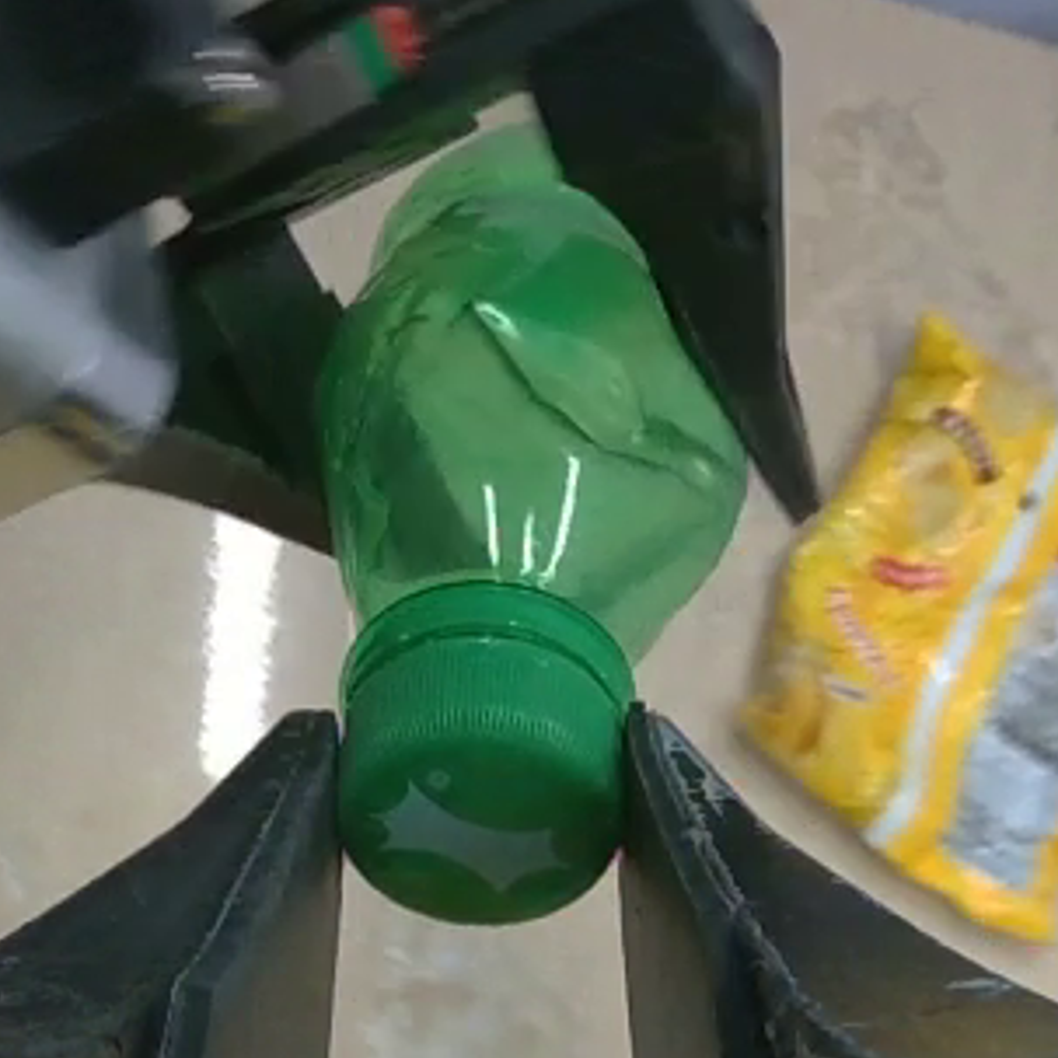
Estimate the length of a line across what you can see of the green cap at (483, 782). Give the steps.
Actual span ≈ 3.5 cm
Opposite edges: (479, 923), (490, 585)
Apparent span = √((490 - 479)² + (923 - 585)²) = 338 px
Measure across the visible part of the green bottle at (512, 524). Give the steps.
Actual span ≈ 5.3 cm
Opposite edges: (332, 534), (733, 513)
Apparent span = √((733 - 332)² + (534 - 513)²) = 402 px
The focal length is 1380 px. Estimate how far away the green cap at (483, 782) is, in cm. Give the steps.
Distance from the camera = focal length × actual span / apparent span = 1380 × 3.5 / 338 = 14.3 cm
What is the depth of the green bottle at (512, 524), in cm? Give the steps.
Distance from the camera = focal length × actual span / apparent span = 1380 × 5.3 / 402 = 18.2 cm
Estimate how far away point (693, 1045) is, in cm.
9.0
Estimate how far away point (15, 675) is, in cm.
47.1
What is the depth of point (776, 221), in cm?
17.0
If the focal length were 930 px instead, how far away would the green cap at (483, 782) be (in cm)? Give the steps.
Distance from the camera = focal length × actual span / apparent span = 930 × 3.5 / 338 = 9.6 cm
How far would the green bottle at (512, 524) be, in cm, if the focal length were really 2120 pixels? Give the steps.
Distance from the camera = focal length × actual span / apparent span = 2120 × 5.3 / 402 = 28.0 cm
